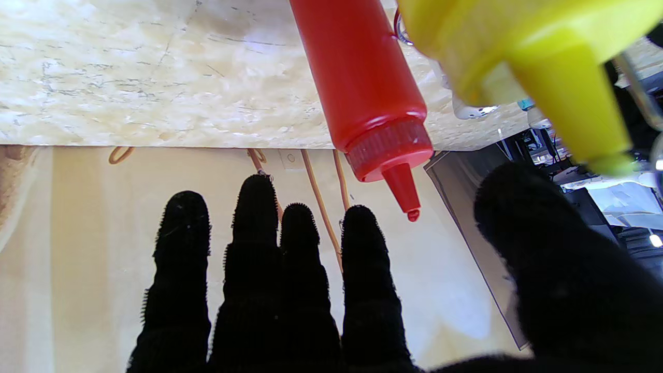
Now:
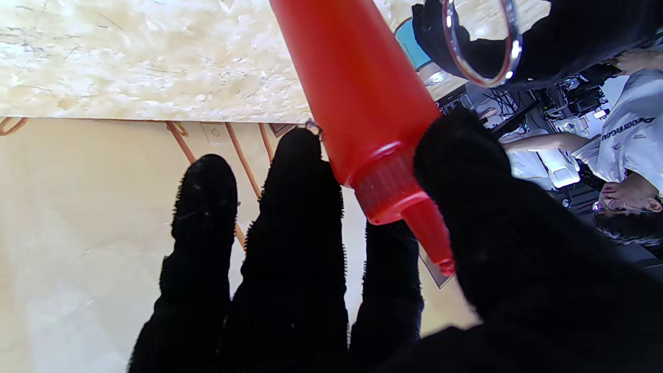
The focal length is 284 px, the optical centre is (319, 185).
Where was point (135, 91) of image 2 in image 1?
[225, 125]
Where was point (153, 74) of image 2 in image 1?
[244, 112]
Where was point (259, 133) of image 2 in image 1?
[333, 160]
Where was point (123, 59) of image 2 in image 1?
[220, 100]
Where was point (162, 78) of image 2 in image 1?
[251, 114]
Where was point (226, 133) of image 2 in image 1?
[301, 159]
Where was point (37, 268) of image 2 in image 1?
[130, 294]
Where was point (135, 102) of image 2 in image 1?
[224, 134]
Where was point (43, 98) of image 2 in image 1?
[148, 132]
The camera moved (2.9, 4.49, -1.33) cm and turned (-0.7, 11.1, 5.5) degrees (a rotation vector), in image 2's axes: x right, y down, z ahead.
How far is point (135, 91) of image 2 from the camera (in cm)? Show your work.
Same point in image 1: (225, 125)
Lens distortion: small
Corrected for the turn = (225, 125) rotated by (0.7, -11.1, -5.5) degrees = (152, 129)
Parallax in y = 129 - 91 = 38 px
Pixels from centre = 129 - 185 = -56 px
Depth = (focal length × move down - pixels from centre × move ahead) / parallax = (284 × 4.49 - (-56) × (-1.33)) / 38 = (1275.16 - 74.48) / 38 = 1200.68 / 38 = 31.6 cm
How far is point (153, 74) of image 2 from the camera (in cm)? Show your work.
Same point in image 1: (244, 112)
Lens distortion: small
Corrected for the turn = (244, 112) rotated by (0.7, -11.1, -5.5) degrees = (173, 113)
Parallax in y = 113 - 74 = 39 px
Pixels from centre = 113 - 185 = -72 px
Depth = (focal length × move down - pixels from centre × move ahead) / parallax = (284 × 4.49 - (-72) × (-1.33)) / 39 = (1275.16 - 95.76) / 39 = 1179.4 / 39 = 30.2 cm
